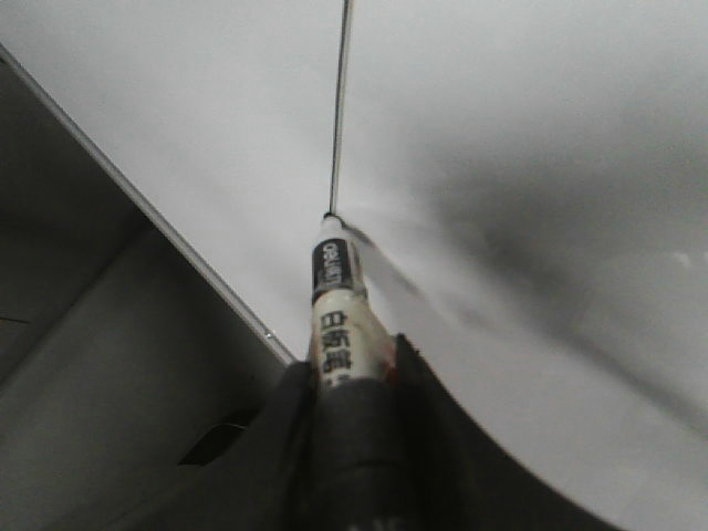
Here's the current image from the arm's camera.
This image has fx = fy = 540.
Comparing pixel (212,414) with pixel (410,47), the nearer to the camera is pixel (410,47).
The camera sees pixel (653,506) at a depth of 15.7 cm.
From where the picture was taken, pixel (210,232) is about 31.1 cm away.
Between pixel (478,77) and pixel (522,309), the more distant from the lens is pixel (522,309).
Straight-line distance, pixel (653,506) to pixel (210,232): 24.1 cm.
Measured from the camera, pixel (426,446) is 7.9 cm away.
